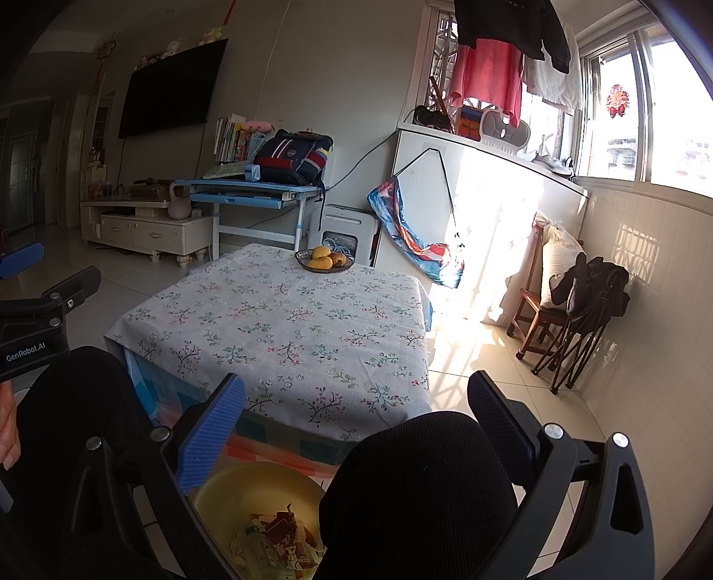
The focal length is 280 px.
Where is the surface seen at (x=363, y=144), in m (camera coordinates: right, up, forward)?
(0.042, 0.925, 1.454)

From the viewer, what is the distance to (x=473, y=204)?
1.28 m

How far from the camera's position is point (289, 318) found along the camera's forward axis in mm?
447

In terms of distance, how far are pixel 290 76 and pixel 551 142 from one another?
183.6cm

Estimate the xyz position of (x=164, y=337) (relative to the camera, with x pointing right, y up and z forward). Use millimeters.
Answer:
(-277, -54, 322)

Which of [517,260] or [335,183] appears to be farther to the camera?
[335,183]

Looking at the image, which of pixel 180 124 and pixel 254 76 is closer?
pixel 254 76

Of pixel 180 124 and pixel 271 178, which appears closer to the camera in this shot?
pixel 271 178

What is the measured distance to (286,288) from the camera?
21.61 inches

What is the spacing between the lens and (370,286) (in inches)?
24.87

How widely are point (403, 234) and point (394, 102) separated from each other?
0.84 metres

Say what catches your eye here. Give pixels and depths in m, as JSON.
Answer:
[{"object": "floral-clothed table", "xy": [276, 321], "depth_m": 0.431}, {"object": "fruit bowl", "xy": [324, 261], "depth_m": 0.655}, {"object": "yellow bin", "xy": [232, 495], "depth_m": 0.352}]

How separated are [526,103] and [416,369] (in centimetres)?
199.3

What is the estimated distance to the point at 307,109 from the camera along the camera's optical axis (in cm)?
139.2

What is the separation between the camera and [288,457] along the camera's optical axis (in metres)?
0.37

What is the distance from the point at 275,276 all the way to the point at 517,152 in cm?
168.0

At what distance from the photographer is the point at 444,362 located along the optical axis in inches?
46.01

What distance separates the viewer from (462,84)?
1004mm
